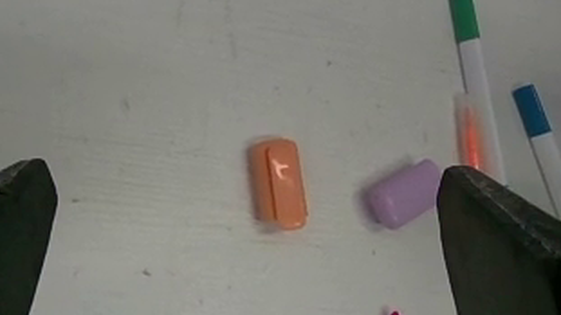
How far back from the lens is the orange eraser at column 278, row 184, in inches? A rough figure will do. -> approx. 14 inches
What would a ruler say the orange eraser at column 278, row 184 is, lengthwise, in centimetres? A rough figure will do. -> approx. 5 centimetres
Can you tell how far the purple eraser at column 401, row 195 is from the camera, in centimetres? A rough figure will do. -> approx. 37 centimetres
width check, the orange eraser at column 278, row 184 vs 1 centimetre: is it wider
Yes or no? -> yes
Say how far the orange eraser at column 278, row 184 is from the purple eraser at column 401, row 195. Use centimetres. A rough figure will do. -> approx. 7 centimetres
